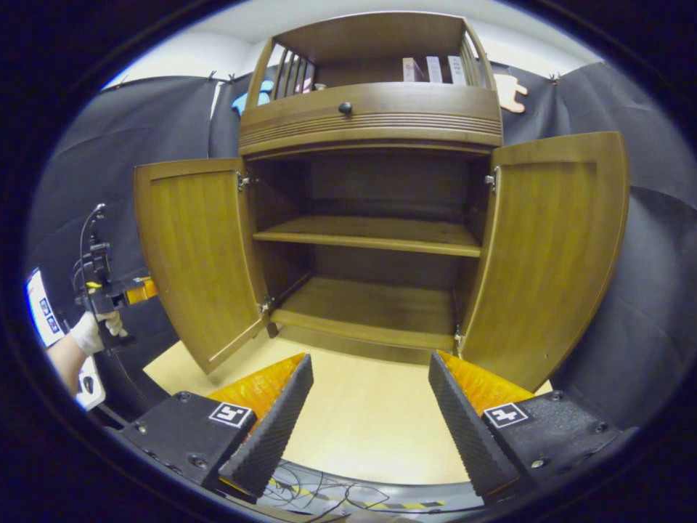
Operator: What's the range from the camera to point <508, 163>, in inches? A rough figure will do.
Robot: Depth: 10 in.
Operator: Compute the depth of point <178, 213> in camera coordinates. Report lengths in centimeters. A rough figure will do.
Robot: I'd say 35 cm.
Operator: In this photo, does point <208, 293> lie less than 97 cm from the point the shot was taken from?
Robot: yes
